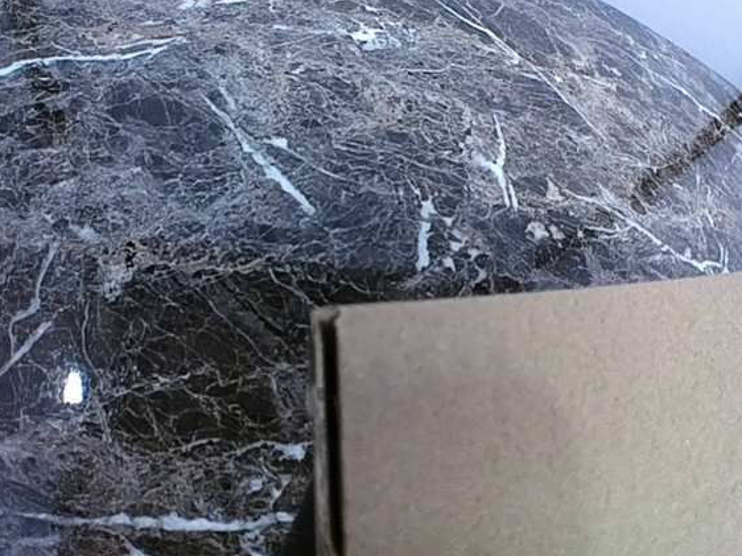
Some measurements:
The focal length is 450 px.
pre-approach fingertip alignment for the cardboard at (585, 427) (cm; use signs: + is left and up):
(-2.8, +4.7)
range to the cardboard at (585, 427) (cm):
4.9
